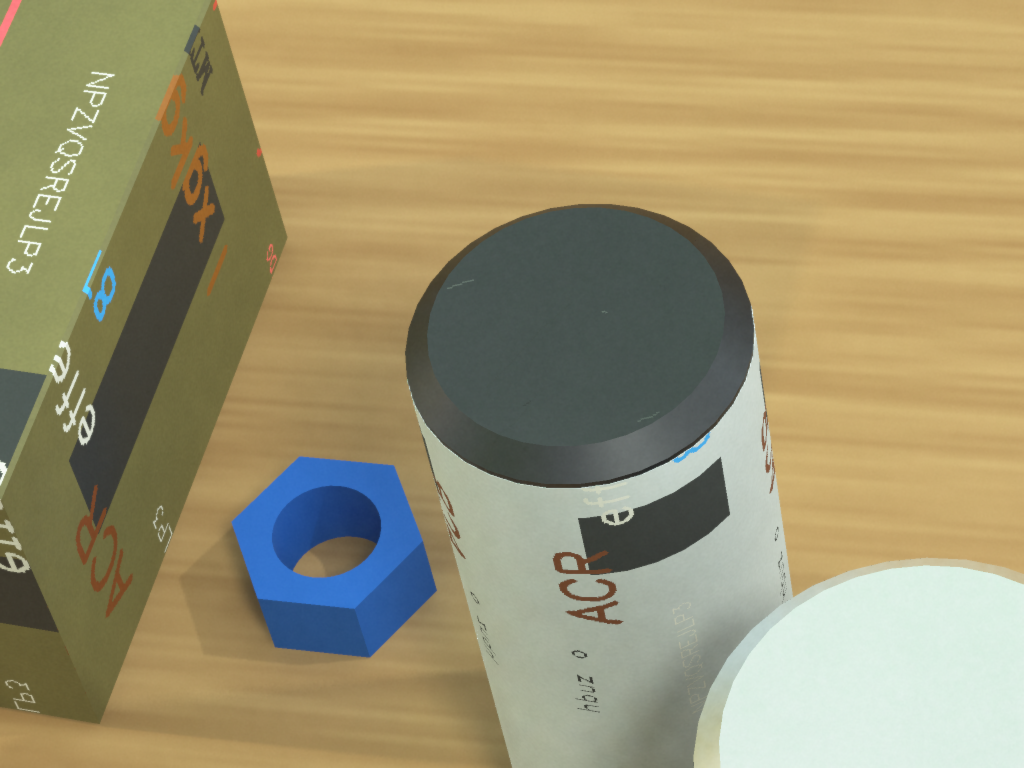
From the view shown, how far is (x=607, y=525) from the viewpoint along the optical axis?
544 millimetres

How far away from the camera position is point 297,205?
0.746 meters

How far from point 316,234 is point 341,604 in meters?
0.104

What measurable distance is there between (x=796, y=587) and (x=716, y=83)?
12.5cm

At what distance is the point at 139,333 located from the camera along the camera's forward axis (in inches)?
26.34

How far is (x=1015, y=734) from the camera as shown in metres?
0.509

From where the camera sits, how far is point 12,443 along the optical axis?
62.4 cm

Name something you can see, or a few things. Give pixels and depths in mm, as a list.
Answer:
- nut (321, 516): 689 mm

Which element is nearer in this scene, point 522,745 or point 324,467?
point 522,745

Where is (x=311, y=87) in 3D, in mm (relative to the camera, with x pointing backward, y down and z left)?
(-765, -62, 42)

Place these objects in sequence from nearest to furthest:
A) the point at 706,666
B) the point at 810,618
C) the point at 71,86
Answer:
the point at 810,618 < the point at 706,666 < the point at 71,86

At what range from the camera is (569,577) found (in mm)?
555

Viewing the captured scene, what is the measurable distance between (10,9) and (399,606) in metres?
0.134

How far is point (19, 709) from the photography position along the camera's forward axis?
681 mm

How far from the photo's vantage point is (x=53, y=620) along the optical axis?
648 millimetres

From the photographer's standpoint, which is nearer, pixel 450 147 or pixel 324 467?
pixel 324 467

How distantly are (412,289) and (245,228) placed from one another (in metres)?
0.037

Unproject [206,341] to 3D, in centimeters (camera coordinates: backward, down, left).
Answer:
(-70.3, -0.8, 5.9)
